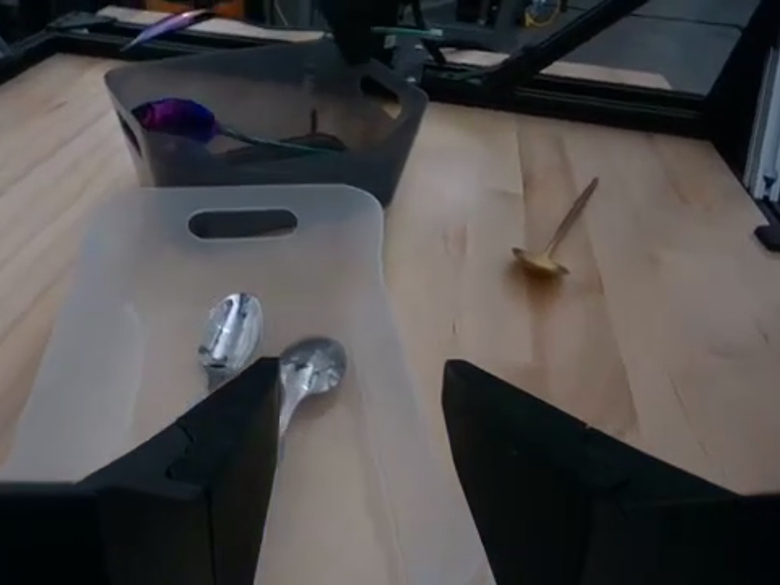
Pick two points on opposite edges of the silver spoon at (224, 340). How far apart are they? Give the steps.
Physical span ≈ 2.8 cm
Endpoints: (204, 334), (253, 350)
Span in pixels = √((253 - 204)² + (350 - 334)²) = 52 px
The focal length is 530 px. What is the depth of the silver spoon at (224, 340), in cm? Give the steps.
Depth = focal length · physical span / span in pixels = 530 · 2.8 / 52 = 28.5 cm
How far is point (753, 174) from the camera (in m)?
0.461
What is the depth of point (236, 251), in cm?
35.0
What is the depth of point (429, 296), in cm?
32.9
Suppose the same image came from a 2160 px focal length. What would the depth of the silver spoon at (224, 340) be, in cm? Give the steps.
Depth = focal length · physical span / span in pixels = 2160 · 2.8 / 52 = 116.3 cm
